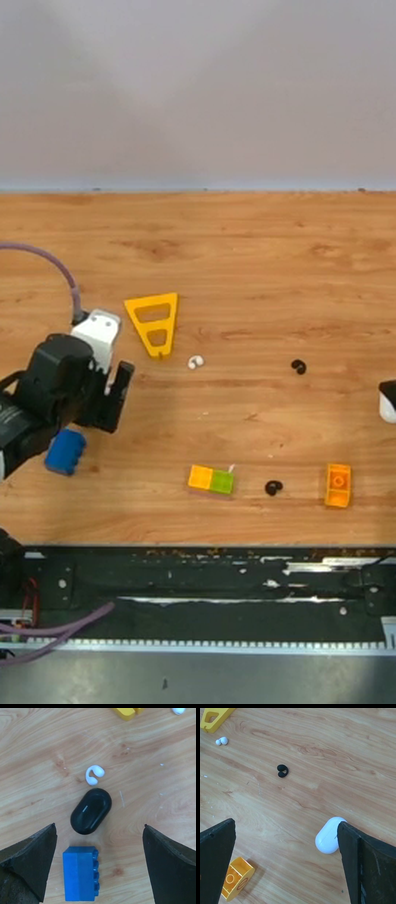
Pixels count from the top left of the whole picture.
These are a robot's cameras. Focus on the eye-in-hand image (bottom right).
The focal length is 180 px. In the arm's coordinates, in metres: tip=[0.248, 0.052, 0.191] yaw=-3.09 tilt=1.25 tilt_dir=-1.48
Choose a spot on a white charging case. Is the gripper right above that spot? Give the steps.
White charging case: at (329, 836)
Spot straight below the gripper: (303, 849)
Gap right in the image ≈ 0.044 m
Gap up in the image ≈ 0.018 m
Image right, in the arm's axes = (cos(yaw), sin(yaw)) = (cos(-3.09), sin(-3.09)) = (-0.999, -0.052)
Image up, in the arm's axes = (-sin(yaw), cos(yaw)) = (0.052, -0.999)
Move = gap right × image right + gap up × image up = 0.044 × (-0.999, -0.052) + 0.018 × (0.052, -0.999) = (-0.043, -0.020) m
New position = tip + move = (0.248, 0.052) + (-0.043, -0.020) = (0.205, 0.032) m
Distance to move = √((-0.043)² + (-0.020)²) = 0.047 m
Lined up (within 0.02 m)? 0.047 ≥ 0.02, so no
